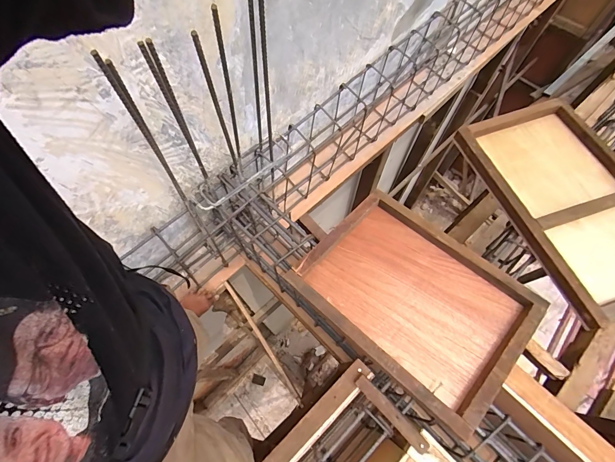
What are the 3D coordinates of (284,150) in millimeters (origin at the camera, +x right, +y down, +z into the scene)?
(-81, -276, 1095)

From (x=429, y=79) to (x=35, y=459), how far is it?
1.849m

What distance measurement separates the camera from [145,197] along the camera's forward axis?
90.7 cm

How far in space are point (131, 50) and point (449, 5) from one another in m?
1.385

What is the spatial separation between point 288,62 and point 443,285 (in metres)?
0.777

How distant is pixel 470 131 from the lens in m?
1.025

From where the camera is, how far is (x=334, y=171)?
55.32 inches

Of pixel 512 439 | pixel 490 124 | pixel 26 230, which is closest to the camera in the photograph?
pixel 26 230

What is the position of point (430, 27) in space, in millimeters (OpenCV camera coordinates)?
(541, -896, 1418)

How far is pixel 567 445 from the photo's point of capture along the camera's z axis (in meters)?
0.683

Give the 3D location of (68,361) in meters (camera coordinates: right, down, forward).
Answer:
(-0.153, 0.084, 0.197)

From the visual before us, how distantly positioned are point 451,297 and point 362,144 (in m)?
0.877

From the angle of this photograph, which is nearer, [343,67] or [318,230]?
[343,67]

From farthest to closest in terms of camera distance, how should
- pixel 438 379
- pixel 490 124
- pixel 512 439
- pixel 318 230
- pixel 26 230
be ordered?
1. pixel 318 230
2. pixel 490 124
3. pixel 512 439
4. pixel 438 379
5. pixel 26 230

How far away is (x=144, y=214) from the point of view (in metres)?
0.949

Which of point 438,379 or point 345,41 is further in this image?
point 345,41

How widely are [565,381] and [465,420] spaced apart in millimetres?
688

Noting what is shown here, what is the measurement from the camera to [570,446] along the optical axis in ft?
2.232

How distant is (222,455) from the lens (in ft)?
1.782

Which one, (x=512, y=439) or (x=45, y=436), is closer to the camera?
(x=45, y=436)

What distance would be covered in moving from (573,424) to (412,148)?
208.5 cm

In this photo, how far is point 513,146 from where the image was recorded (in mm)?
1045

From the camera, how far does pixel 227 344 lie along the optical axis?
2.266 m
